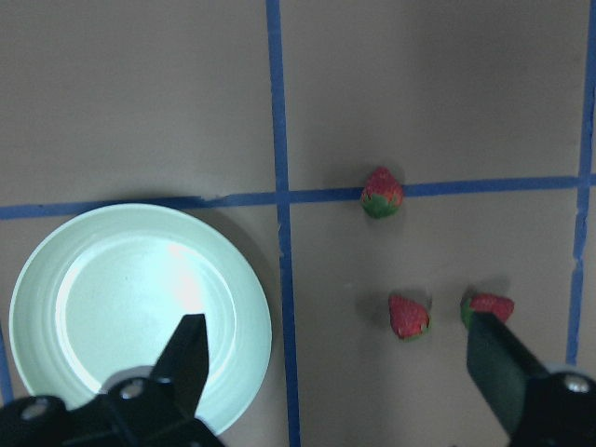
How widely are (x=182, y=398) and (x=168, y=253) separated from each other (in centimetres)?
23.2

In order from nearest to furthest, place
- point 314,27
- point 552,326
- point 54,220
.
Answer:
point 314,27, point 54,220, point 552,326

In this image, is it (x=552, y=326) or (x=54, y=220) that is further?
(x=552, y=326)

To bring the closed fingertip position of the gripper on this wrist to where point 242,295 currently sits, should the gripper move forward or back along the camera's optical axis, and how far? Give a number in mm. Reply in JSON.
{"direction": "forward", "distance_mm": 178}

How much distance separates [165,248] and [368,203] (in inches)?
6.20

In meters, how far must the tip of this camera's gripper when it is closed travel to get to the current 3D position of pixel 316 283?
0.19

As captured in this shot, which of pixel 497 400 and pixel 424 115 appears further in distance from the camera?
pixel 424 115

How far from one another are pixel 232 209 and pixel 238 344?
0.11 m

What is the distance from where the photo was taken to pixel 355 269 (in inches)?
13.81

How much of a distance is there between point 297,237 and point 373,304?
85 millimetres

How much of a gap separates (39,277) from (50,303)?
2.3 centimetres

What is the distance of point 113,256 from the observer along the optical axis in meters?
0.33

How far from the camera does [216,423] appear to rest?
34.7 cm

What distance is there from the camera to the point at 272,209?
34.0 cm

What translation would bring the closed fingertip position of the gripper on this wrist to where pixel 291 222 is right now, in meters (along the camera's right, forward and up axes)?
(-0.022, 0.183, 0.039)

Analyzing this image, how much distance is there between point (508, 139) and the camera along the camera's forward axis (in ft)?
1.10

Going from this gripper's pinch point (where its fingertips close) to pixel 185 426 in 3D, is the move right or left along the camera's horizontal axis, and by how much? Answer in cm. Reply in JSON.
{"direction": "left", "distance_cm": 3.4}

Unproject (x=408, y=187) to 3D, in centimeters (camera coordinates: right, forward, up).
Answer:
(8.0, 34.0, 2.7)

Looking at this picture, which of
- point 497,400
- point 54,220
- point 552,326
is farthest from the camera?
point 552,326

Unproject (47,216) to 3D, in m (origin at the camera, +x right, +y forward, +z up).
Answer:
(-0.199, 0.337, 0.004)

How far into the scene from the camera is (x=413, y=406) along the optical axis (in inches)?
14.75

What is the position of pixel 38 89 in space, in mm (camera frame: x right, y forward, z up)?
(-196, 320, 97)

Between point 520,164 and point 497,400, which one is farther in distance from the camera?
point 520,164

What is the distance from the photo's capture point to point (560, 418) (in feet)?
0.29

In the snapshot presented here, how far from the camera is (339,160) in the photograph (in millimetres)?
335

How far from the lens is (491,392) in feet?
0.42

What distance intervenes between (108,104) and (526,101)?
31.4cm
